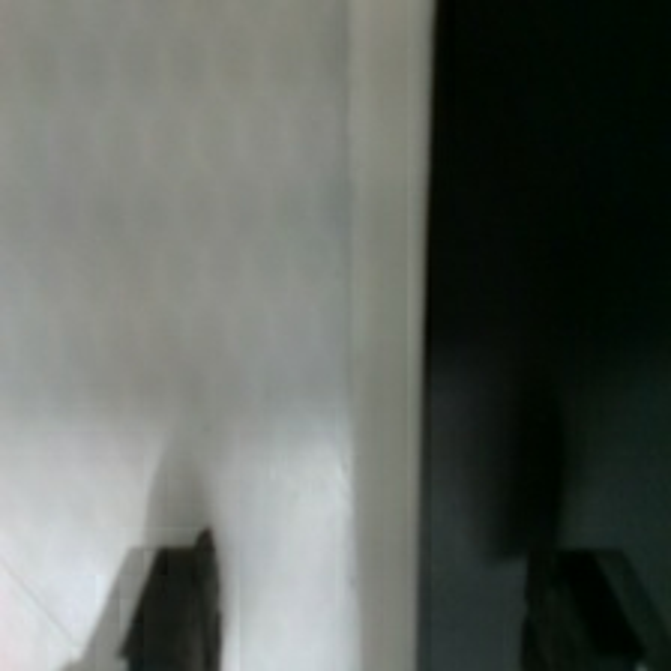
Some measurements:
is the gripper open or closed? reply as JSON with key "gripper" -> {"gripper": "open"}
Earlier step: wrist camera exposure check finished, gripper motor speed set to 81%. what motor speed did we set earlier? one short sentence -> The gripper motor speed was set to 81%.
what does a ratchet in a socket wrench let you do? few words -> Turn fasteners without repositioning the wrench
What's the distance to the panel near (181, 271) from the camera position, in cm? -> 7.9
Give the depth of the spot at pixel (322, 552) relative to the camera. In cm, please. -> 9.0
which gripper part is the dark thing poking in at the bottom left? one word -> Finger
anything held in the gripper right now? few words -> Nothing appears to be held
